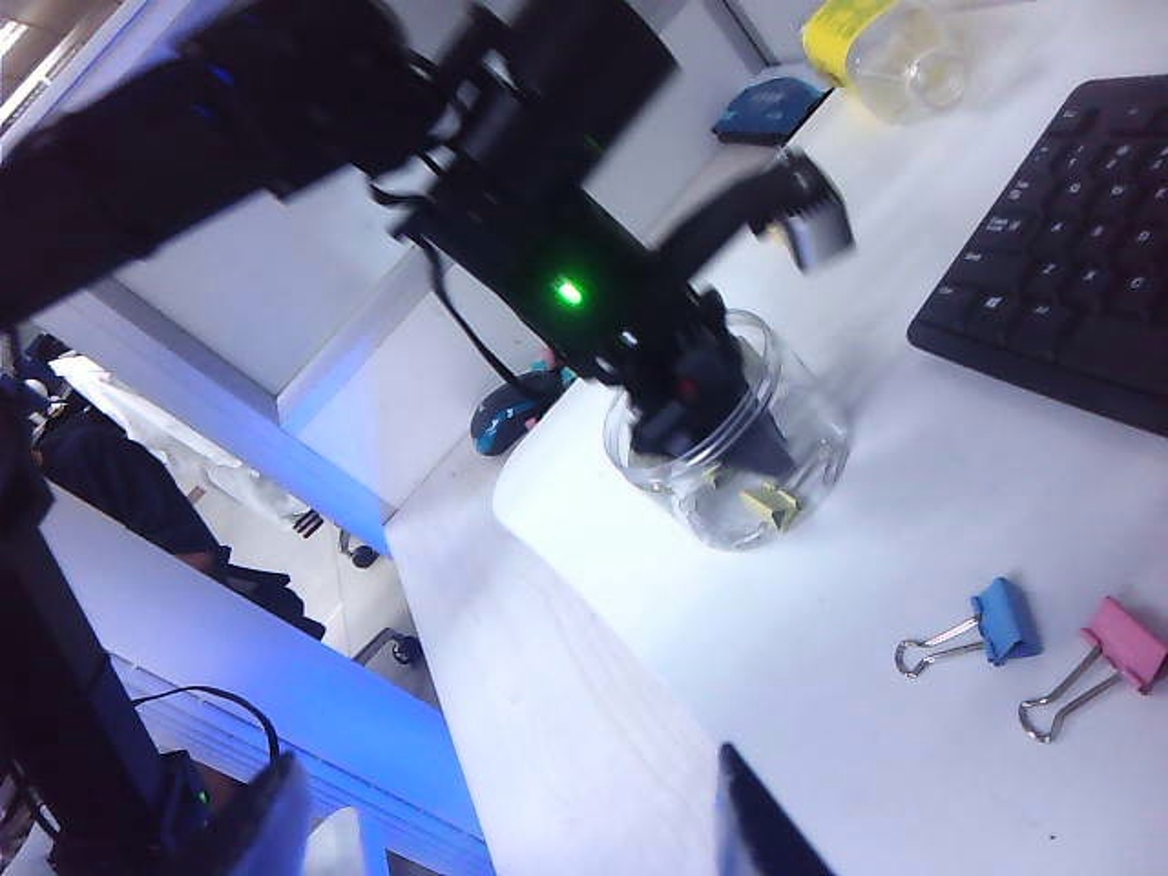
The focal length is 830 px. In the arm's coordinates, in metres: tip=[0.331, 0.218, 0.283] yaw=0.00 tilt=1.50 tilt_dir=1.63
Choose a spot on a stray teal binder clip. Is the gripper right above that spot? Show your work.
Stray teal binder clip: pixel (1004, 621)
Where the gripper would land: below the picture
Offset right in the picture ≈ 0.033 m
Offset up in the picture ≈ 0.136 m
Picture right, in the arm's axes = (cos(yaw), sin(yaw)) = (cos(0.00), sin(0.00)) = (1.000, 0.000)
Picture up, in the arm's axes = (-sin(yaw), cos(yaw)) = (0.000, 1.000)
Move = offset right * picture right + offset up * picture up = 0.033 * (1.000, 0.000) + 0.136 * (0.000, 1.000) = (0.033, 0.136) m
Target = tip + move = (0.331, 0.218) + (0.033, 0.136) = (0.364, 0.354) m
Distance to move = sqrt(0.033^2 + 0.136^2) = 0.140 m
Lined up (within 0.02 m)? 0.140 >= 0.02, so no
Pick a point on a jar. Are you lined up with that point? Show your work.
Jar: pixel (736, 510)
Where the gripper would land: below the picture
Offset right in the picture ≈ -0.049 m
Offset up in the picture ≈ 0.231 m
Picture right, in the arm's axes = (cos(yaw), sin(yaw)) = (cos(0.00), sin(0.00)) = (1.000, 0.000)
Picture up, in the arm's axes = (-sin(yaw), cos(yaw)) = (0.000, 1.000)
Move = offset right * picture right + offset up * picture up = -0.049 * (1.000, 0.000) + 0.231 * (0.000, 1.000) = (-0.049, 0.231) m
Target = tip + move = (0.331, 0.218) + (-0.049, 0.231) = (0.282, 0.449) m
Distance to move = sqrt((-0.049)^2 + 0.231^2) = 0.236 m
Lined up (within 0.02 m)? 0.236 >= 0.02, so no
